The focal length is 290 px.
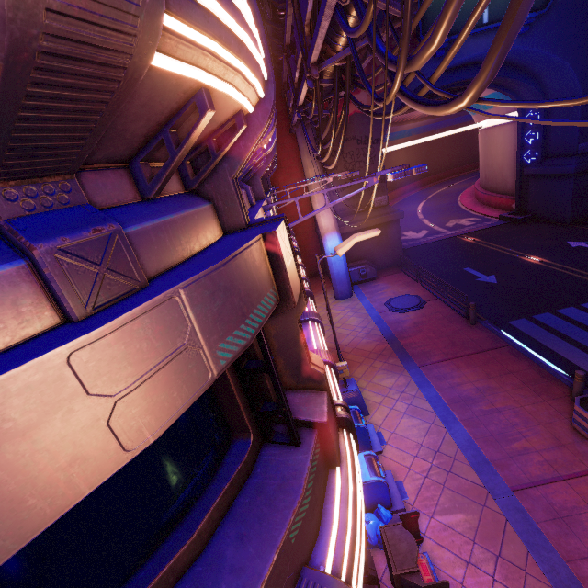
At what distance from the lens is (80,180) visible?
175cm

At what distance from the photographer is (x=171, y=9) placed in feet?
4.05

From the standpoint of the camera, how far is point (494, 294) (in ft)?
51.0

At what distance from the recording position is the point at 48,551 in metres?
1.80

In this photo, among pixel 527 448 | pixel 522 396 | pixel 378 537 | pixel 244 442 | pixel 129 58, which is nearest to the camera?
pixel 129 58

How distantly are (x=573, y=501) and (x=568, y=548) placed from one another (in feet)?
3.62

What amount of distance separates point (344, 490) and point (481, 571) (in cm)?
526

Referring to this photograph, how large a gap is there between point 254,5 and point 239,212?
1690mm

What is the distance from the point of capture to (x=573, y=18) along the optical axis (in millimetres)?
17562

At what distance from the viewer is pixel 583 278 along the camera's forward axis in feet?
48.6

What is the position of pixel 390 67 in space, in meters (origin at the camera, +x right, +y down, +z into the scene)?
(1.69, -3.98, 5.17)

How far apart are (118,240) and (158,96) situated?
31.8 inches

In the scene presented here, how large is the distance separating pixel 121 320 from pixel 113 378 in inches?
10.4

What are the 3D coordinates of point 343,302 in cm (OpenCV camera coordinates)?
(312, 55, 1867)

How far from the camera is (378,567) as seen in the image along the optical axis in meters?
6.37

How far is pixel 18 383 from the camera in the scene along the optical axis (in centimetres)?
110

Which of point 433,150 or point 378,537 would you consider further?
point 433,150

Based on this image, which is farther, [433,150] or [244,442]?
[433,150]

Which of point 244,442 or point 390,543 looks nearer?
point 244,442

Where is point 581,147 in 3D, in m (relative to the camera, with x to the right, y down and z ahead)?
(19.74, -10.08, 20.22)

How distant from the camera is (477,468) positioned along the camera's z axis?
770 centimetres

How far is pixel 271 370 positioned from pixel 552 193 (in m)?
29.1

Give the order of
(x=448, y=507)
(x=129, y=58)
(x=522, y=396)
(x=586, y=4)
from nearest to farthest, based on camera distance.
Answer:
(x=129, y=58), (x=448, y=507), (x=522, y=396), (x=586, y=4)
